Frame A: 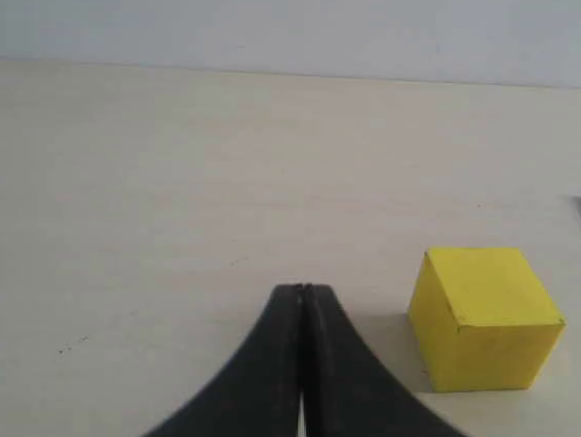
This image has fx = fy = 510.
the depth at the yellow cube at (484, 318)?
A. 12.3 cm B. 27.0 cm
B.
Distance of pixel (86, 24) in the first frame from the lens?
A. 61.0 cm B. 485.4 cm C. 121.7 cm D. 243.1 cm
A.
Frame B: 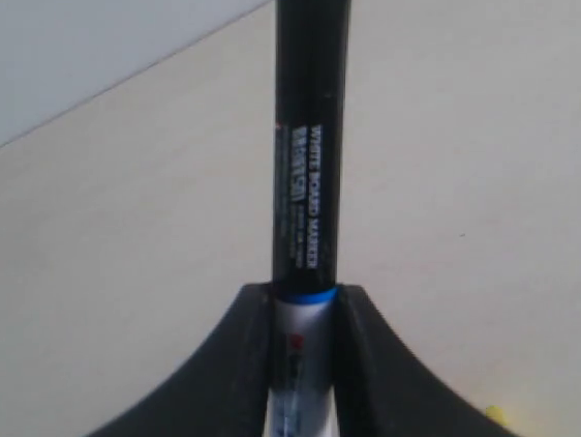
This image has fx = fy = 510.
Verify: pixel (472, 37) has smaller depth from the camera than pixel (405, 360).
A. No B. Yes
A.
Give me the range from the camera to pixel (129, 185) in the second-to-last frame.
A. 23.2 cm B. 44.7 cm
B.
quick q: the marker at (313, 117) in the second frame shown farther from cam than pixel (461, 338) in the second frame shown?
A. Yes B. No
B.
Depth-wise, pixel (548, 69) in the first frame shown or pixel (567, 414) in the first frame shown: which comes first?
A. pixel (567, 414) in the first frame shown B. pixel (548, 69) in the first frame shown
A.
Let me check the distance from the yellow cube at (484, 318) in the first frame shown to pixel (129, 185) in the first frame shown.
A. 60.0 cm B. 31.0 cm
B.
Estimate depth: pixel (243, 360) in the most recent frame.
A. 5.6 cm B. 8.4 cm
B.
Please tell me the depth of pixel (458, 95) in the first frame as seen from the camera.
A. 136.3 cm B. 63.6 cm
B.
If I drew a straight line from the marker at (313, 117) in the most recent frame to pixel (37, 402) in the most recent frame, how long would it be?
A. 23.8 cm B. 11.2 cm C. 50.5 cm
C.
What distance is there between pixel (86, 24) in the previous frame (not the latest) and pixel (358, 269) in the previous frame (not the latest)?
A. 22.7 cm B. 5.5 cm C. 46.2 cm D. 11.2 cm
C.
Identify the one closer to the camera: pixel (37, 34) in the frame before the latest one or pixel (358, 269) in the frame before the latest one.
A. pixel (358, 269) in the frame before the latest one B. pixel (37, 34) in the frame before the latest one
A.
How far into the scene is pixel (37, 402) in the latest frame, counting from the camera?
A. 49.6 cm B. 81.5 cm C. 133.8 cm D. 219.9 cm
A.
